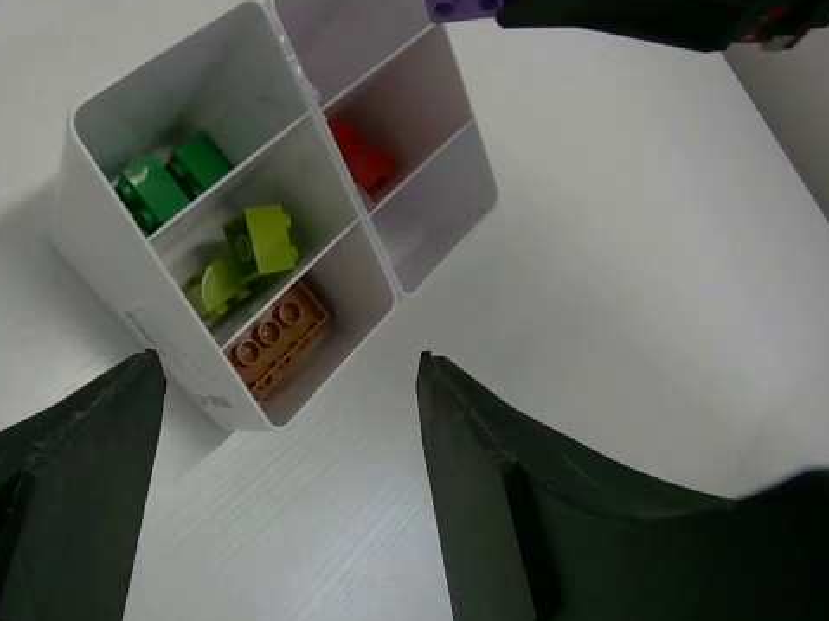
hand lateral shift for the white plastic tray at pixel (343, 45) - right 2.3 centimeters
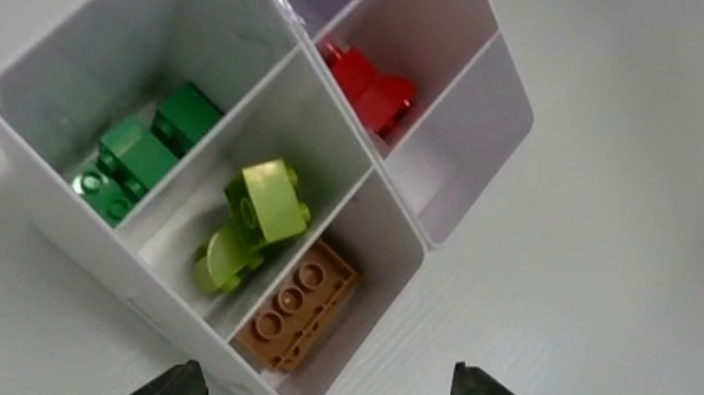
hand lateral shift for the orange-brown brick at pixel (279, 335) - left 2.8 centimeters
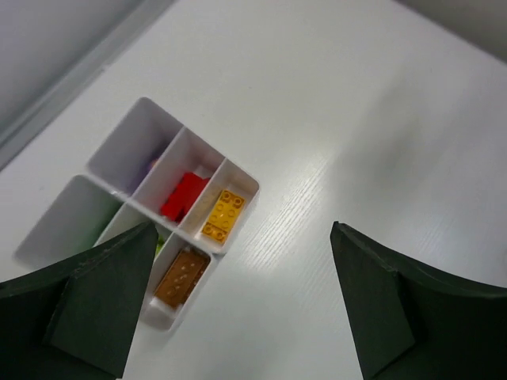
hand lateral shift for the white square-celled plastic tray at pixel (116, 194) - left 12.5 centimeters
